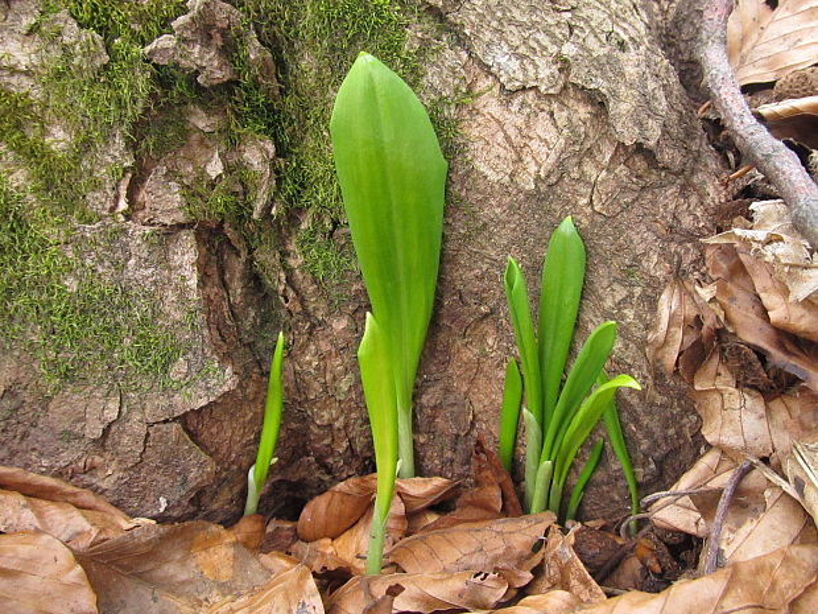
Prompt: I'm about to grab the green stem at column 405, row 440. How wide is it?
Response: 0.6 cm

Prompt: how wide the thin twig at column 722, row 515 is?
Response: 0.3 cm

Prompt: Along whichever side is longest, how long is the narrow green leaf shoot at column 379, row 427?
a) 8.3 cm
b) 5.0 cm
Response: a)

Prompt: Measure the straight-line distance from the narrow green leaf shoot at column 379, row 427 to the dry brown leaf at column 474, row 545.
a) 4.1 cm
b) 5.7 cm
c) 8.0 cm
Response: b)

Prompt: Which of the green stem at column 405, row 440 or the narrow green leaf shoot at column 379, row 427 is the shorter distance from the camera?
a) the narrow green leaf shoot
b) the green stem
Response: a)

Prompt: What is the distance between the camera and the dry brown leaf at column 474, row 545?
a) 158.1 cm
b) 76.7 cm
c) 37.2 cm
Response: c)

